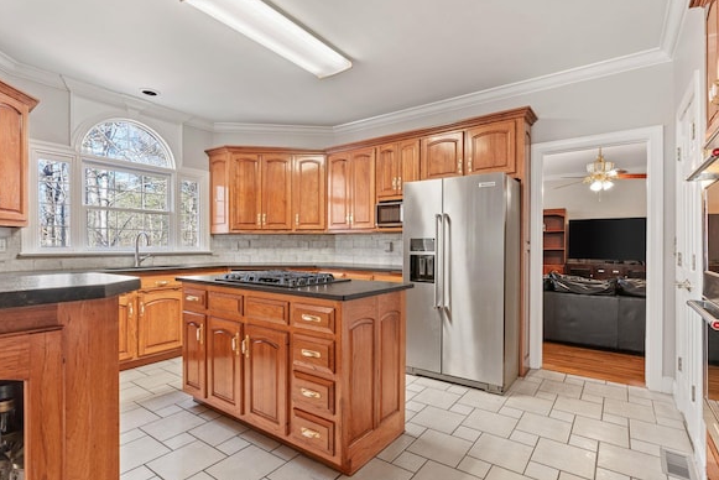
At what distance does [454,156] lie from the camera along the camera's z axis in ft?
11.9

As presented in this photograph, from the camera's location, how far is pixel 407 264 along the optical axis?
3.52 m

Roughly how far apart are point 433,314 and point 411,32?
228 cm

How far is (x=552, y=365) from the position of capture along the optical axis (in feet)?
11.8

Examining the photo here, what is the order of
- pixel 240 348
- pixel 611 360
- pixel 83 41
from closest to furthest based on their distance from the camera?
pixel 240 348
pixel 83 41
pixel 611 360

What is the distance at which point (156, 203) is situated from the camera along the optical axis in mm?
4509

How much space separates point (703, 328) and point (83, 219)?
4919mm

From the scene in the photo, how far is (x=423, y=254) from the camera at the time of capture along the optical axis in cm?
341

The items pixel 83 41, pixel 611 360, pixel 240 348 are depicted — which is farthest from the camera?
pixel 611 360

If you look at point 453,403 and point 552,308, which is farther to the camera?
point 552,308

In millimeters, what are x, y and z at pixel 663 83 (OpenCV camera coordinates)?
(2469, -1269, 2945)

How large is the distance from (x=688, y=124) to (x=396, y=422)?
8.59 ft

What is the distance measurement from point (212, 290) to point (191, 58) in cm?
201

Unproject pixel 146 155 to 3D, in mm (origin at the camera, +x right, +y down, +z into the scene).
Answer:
(-2440, -977, 4402)

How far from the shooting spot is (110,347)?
3.47 feet

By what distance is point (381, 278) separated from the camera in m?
3.92

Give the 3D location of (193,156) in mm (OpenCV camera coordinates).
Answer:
(-2073, -1051, 4783)

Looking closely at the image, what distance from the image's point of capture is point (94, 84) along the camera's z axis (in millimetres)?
3784

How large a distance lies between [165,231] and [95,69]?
5.99 feet

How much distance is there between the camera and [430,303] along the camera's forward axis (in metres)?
3.34

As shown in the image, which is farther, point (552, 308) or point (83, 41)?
point (552, 308)

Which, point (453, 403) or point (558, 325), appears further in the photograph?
point (558, 325)

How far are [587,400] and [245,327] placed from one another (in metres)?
2.57
